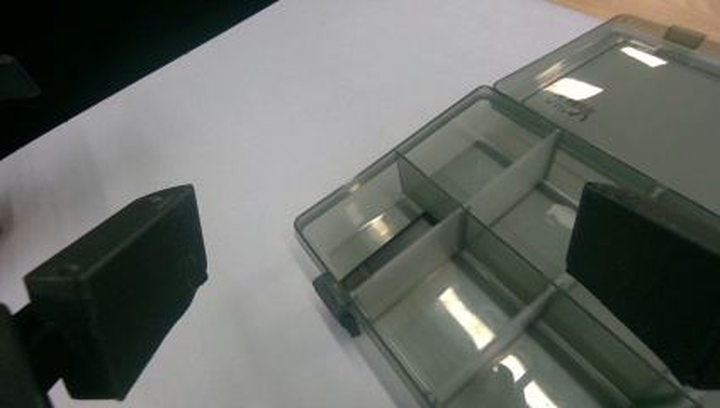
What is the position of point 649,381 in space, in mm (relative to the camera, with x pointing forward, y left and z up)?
(123, -97, -60)

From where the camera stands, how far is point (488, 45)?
27.8cm

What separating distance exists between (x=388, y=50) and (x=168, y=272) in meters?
0.27

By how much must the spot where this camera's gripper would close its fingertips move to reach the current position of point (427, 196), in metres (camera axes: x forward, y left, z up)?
(0.077, -0.026, 0.010)

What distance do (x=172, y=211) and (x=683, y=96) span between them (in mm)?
272

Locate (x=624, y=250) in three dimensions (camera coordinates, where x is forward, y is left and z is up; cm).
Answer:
(7.5, -5.4, -1.0)

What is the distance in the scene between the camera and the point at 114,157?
30.3cm

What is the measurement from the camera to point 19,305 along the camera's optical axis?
0.778 feet

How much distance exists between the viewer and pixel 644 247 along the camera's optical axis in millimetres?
70

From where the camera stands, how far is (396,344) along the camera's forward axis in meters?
0.18

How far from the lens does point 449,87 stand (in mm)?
261

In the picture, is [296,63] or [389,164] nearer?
[389,164]

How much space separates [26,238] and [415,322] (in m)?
0.29

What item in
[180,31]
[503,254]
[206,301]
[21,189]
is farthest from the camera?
[180,31]

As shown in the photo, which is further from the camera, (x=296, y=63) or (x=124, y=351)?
(x=296, y=63)

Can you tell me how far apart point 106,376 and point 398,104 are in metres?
0.24

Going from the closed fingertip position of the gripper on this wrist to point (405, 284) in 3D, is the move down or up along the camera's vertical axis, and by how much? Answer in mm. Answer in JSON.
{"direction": "down", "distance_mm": 32}

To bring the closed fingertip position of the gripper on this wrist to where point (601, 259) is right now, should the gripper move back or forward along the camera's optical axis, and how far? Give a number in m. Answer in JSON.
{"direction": "back", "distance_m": 0.032}

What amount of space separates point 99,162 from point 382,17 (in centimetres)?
27.3

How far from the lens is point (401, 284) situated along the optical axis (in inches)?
6.88

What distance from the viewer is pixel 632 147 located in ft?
0.65

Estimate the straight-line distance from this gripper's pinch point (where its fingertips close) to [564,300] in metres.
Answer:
0.08

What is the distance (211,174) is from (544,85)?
23.2cm

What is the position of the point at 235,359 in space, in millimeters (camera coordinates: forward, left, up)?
(188, 64, -80)

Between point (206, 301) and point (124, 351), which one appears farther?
point (206, 301)

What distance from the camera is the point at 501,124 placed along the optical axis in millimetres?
216

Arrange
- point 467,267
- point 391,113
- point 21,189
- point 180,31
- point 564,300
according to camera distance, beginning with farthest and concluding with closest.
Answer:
1. point 180,31
2. point 21,189
3. point 391,113
4. point 467,267
5. point 564,300
